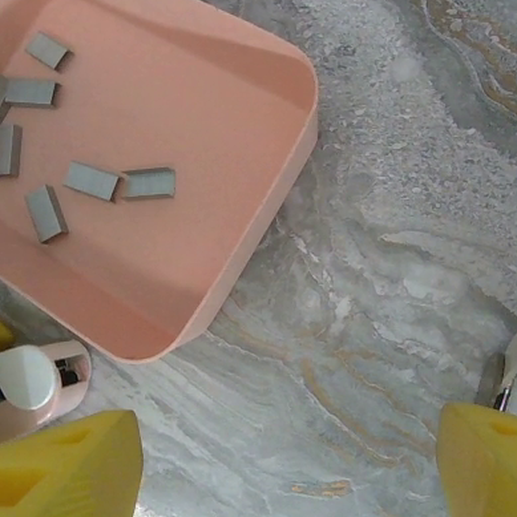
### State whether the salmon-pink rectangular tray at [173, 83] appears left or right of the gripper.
left

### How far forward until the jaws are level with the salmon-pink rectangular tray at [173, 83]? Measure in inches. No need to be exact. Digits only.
7

